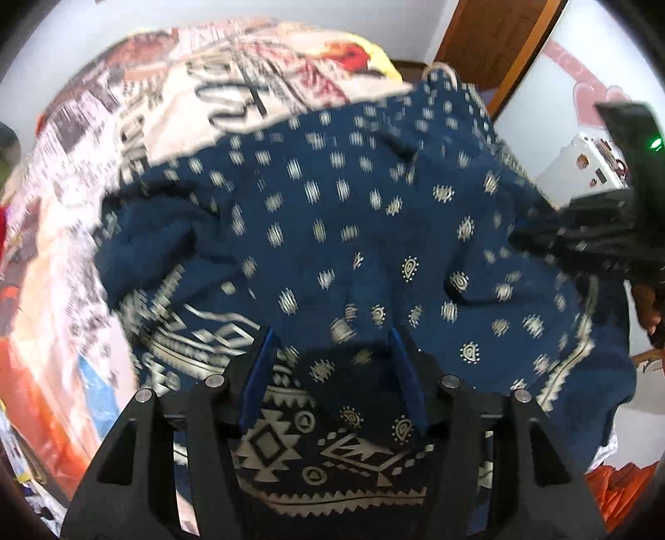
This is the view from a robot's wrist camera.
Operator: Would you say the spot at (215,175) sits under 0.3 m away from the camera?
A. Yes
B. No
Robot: A. Yes
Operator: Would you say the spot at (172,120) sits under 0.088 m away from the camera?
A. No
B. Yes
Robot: A. No
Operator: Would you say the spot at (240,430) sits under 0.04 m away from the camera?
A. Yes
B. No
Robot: B. No
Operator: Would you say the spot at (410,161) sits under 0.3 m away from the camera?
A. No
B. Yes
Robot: B. Yes
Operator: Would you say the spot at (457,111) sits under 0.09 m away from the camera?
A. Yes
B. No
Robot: B. No
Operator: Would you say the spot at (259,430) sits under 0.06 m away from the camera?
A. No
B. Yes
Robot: A. No
